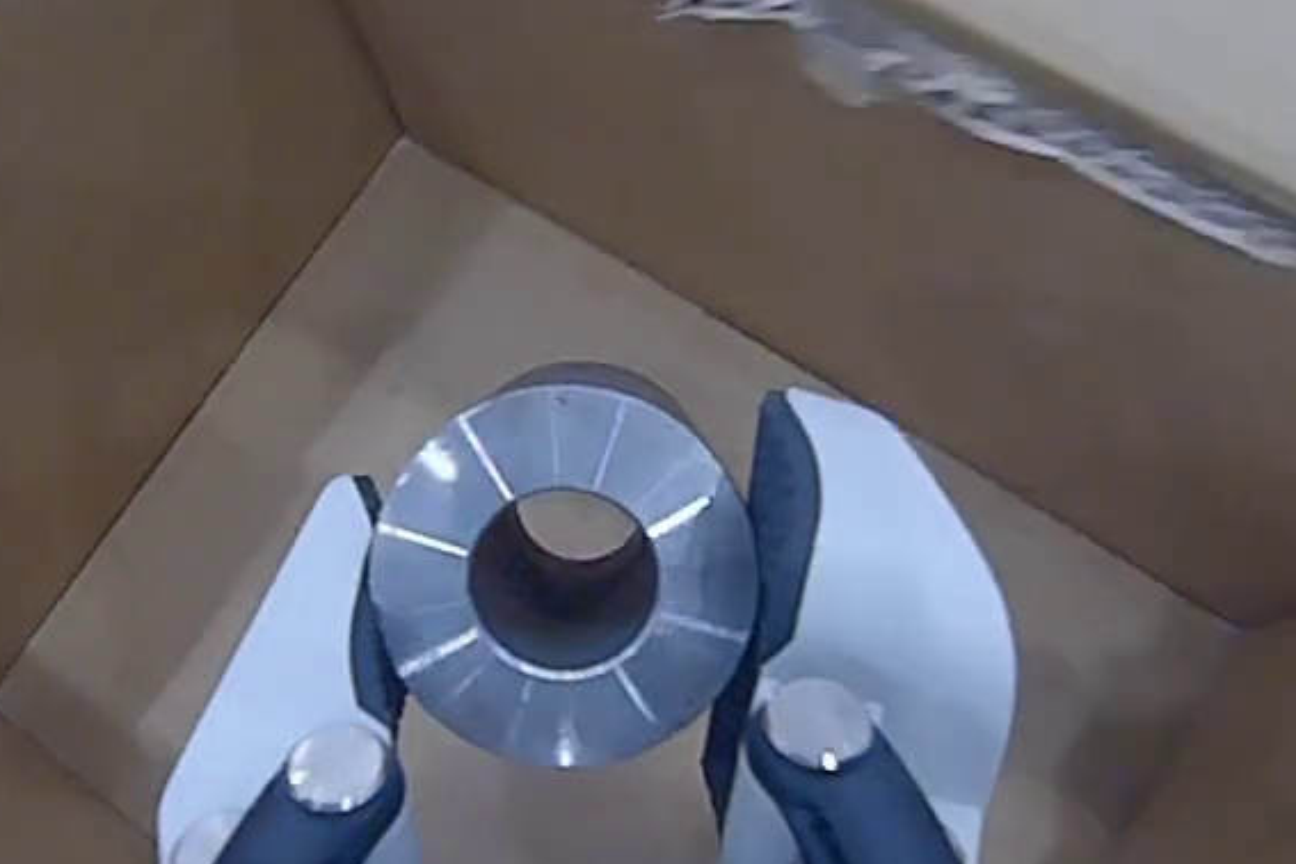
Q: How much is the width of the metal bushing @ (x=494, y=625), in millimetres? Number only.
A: 36
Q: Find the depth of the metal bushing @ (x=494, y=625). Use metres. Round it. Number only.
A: 0.11
